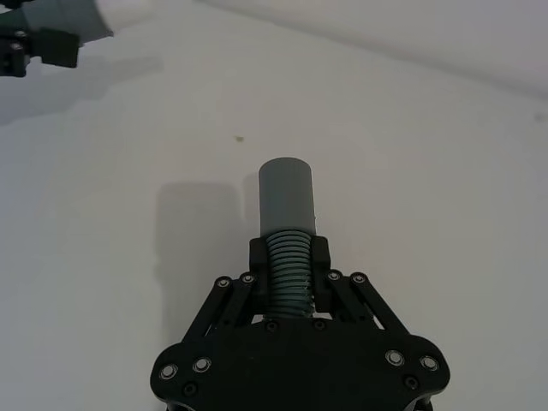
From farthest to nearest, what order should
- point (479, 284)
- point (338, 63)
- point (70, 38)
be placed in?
point (338, 63)
point (479, 284)
point (70, 38)

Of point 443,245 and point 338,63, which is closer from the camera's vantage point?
point 443,245

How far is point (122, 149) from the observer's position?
236 millimetres

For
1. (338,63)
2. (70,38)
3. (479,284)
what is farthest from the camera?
(338,63)

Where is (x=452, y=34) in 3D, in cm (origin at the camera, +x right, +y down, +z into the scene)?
(16.0, -15.5, 30.2)

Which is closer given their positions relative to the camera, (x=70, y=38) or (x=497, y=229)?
(x=70, y=38)

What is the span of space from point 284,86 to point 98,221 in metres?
0.18

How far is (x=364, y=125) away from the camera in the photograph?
275 mm

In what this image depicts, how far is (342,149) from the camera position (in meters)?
0.26

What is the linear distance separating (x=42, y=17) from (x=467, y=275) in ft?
0.94

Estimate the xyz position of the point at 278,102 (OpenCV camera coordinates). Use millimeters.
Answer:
(2, -85, 277)

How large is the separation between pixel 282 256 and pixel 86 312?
0.373 ft

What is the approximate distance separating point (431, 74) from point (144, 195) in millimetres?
283

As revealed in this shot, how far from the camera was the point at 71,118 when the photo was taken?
0.799 feet

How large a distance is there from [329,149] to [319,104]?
4.7cm

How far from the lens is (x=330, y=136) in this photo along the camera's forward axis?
0.27 meters

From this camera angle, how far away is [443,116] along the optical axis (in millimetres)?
291

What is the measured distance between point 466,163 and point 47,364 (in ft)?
1.01

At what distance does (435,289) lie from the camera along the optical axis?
0.702 ft

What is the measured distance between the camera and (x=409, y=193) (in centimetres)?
24.7

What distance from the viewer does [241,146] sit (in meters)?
0.25

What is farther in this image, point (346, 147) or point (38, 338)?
point (346, 147)

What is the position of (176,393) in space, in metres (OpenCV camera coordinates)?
(-0.028, 0.054, 0.096)
